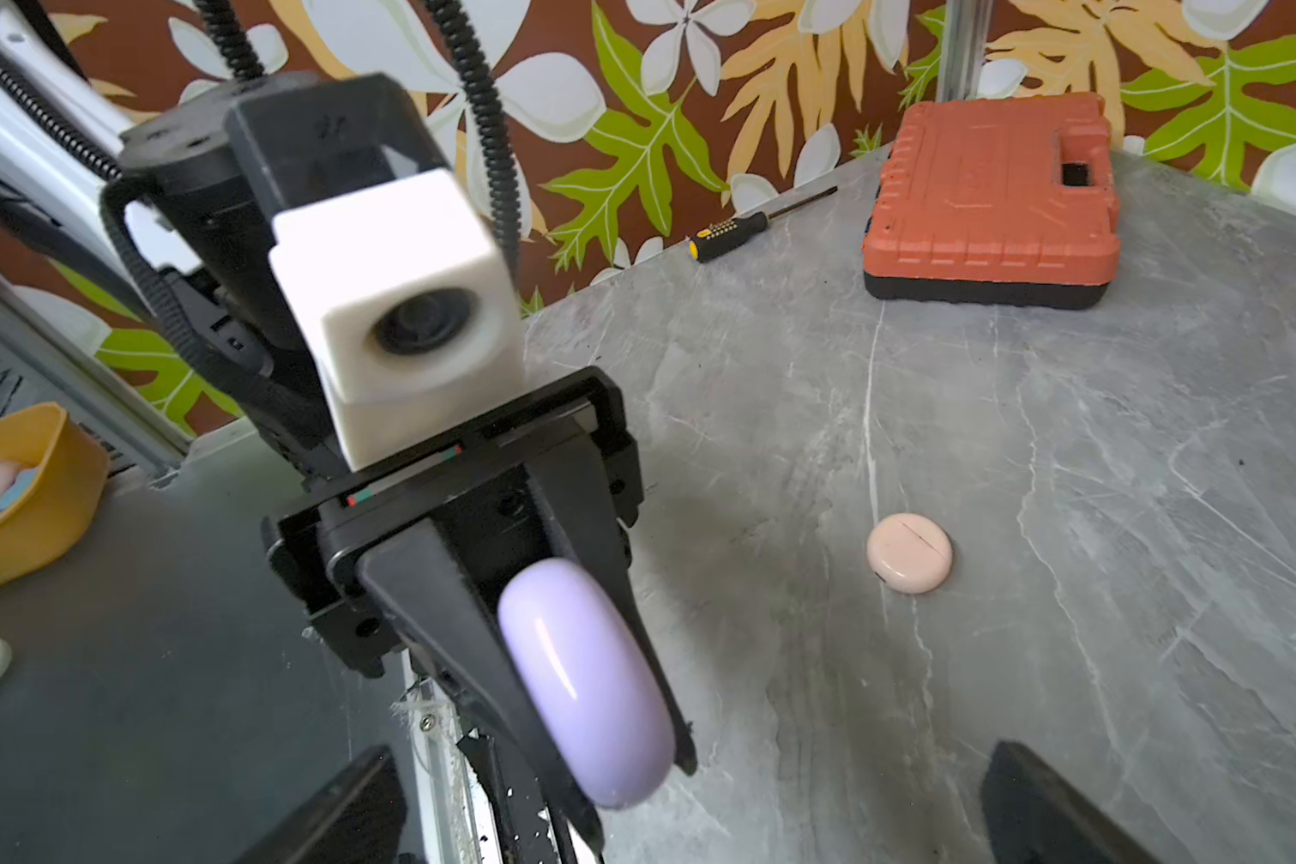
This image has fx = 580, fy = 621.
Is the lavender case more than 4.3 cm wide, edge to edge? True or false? False.
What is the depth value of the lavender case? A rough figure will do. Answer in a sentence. From the lens, the lavender case is about 11 cm away.
